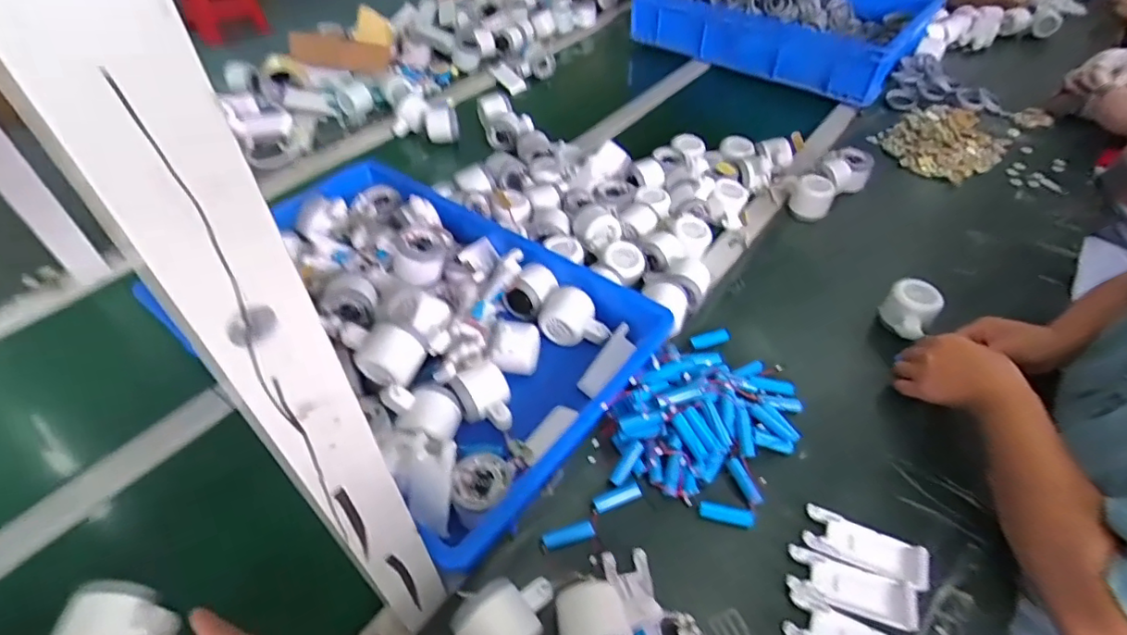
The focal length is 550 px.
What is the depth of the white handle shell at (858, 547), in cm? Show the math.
Opposite edges: (804, 531), (930, 581)
True span ≈ 12.5 cm
Span in the image = √((930 − 804)² + (581 − 531)²) = 136 px
Distance from the camera = focal length × true span / span in the image = 550 × 12.5 / 136 = 50.6 cm
